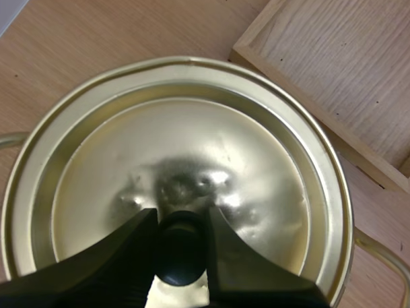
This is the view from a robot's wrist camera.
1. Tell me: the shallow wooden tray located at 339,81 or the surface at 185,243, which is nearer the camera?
surface at 185,243
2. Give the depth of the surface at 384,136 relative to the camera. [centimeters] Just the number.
19.3
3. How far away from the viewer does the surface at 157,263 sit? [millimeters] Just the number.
116
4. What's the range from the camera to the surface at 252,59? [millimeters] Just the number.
177
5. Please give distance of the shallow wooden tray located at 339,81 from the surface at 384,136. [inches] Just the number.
2.1
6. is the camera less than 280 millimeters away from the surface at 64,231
yes
